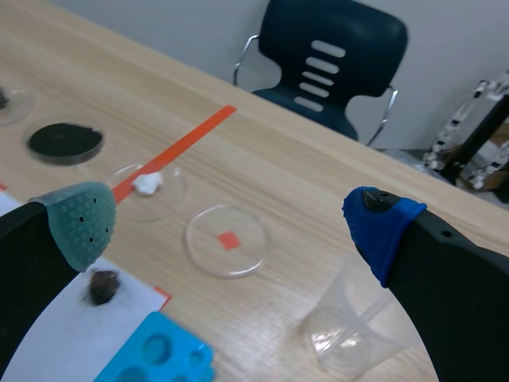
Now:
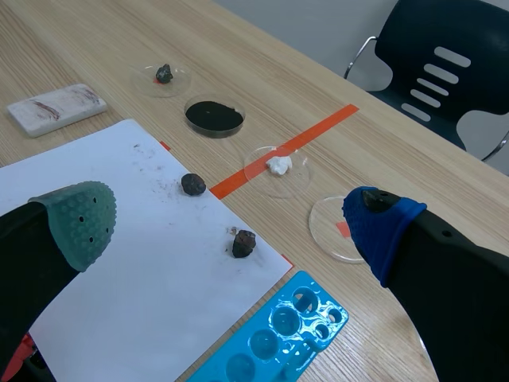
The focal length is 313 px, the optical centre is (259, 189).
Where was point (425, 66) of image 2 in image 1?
[307, 59]
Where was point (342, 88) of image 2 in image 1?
[219, 90]
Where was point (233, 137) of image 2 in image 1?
[92, 160]
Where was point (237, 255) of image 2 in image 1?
[98, 302]
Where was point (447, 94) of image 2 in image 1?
[332, 83]
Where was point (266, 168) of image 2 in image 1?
[132, 190]
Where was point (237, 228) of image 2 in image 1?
[95, 270]
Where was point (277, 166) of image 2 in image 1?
[144, 186]
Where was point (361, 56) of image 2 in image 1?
[247, 55]
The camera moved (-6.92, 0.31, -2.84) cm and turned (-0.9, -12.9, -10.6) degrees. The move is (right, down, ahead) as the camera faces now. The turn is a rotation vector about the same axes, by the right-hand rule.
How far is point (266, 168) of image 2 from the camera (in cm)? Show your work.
Same point in image 1: (132, 190)
Lens distortion: small
With the camera's turn undone = (132, 190) rotated by (0.9, 12.9, 10.6) degrees = (210, 169)
Shift in x = 210 - 266 = -56 px
Pixels from centre = 210 - 259 = -49 px
Depth = (focal length × move right - pixels from centre × move ahead) / shift = (313 × (-6.92) - (-49) × (-2.84)) / (-56) = (-2165.96 - 139.16) / (-56) = -2305.12 / (-56) = 41.2 cm
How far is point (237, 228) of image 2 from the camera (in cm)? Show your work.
Same point in image 1: (95, 270)
Lens distortion: small
With the camera's turn undone = (95, 270) rotated by (0.9, 12.9, 10.6) degrees = (166, 235)
Shift in x = 166 - 237 = -71 px
Pixels from centre = 166 - 259 = -93 px
Depth = (focal length × move right - pixels from centre × move ahead) / shift = (313 × (-6.92) - (-93) × (-2.84)) / (-71) = (-2165.96 - 264.12) / (-71) = -2430.08 / (-71) = 34.2 cm
